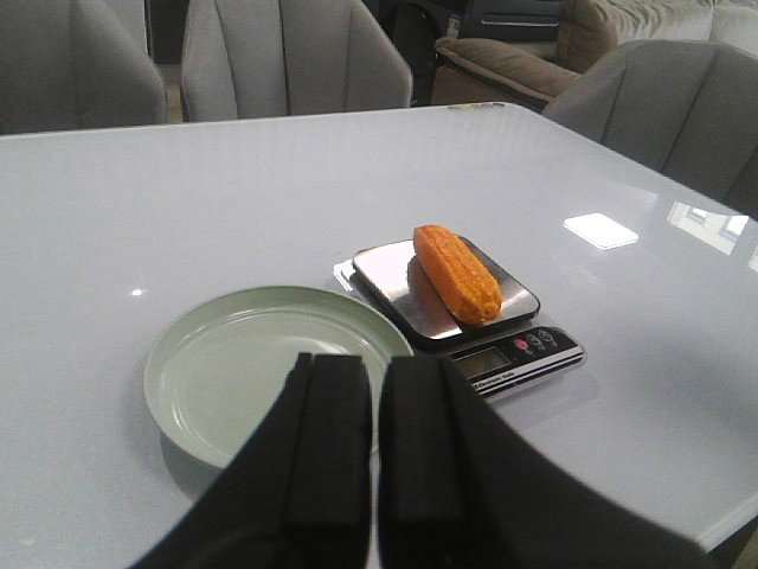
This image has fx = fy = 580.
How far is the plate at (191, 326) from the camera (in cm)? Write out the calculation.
Real size: about 19.4 cm
Edges: (153, 420), (382, 316)
Size in the image = sqrt((382 - 153)^2 + (420 - 316)^2) = 252 px
Distance = focal length * real size / size in the image = 580 * 19.4 / 252 = 44.7 cm
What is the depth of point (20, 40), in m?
0.958
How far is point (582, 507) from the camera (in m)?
0.068
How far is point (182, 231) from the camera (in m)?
0.623
